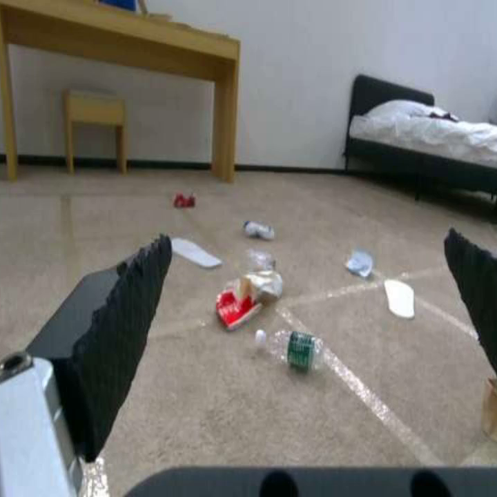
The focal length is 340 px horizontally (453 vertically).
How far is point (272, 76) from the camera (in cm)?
312.5
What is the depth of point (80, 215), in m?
1.566
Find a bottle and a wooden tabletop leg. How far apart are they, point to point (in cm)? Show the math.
Bottle: pixel (299, 349), depth ~ 80.4 cm
Wooden tabletop leg: pixel (0, 42), depth ~ 177.1 cm
Gap across the image ~ 183.1 cm
Depth gap = 177.1 - 80.4 = 96.7 cm
Distance = sqrt(gap across the image**2 + depth gap**2) = sqrt(183.1**2 + 96.7**2) = 207.1 cm
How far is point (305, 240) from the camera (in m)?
1.690
